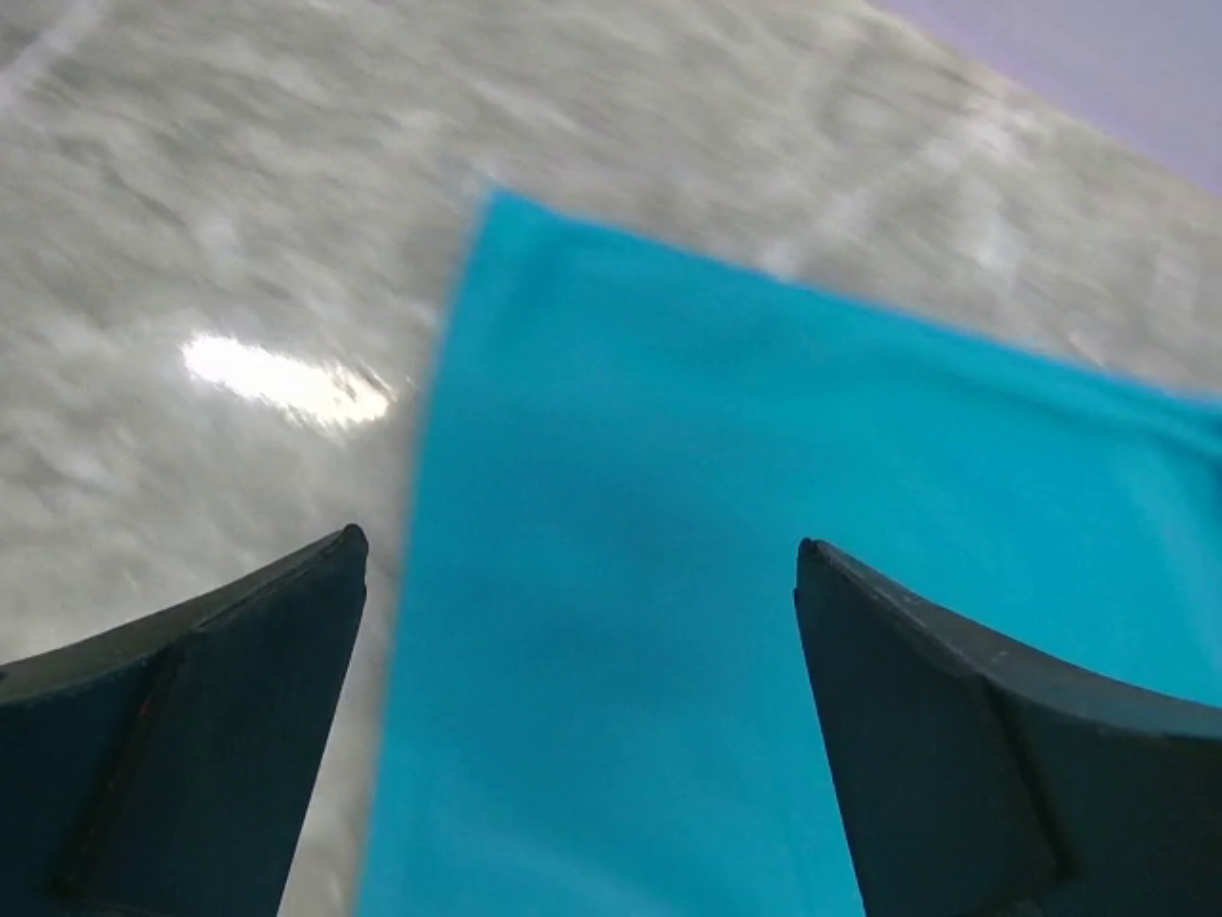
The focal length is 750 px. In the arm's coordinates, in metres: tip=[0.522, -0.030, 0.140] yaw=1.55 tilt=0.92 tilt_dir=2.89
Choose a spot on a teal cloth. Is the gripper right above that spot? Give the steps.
Teal cloth: at (655, 415)
Spot straight below the gripper: (494, 515)
Error right in the picture ≈ 0.060 m
Error up in the picture ≈ 0.037 m
Picture right, in the arm's axes = (cos(yaw), sin(yaw)) = (cos(1.55), sin(1.55)) = (0.021, 1.000)
Picture up, in the arm's axes = (-sin(yaw), cos(yaw)) = (-1.000, 0.021)
Move = error right × picture right + error up × picture up = 0.060 × (0.021, 1.000) + 0.037 × (-1.000, 0.021) = (-0.036, 0.061) m
Target = tip + move = (0.522, -0.030) + (-0.036, 0.061) = (0.486, 0.031) m
Length of the move = √((-0.036)² + 0.061²) = 0.071 m
Lined up (within 0.02 m)? 0.071 ≥ 0.02, so no
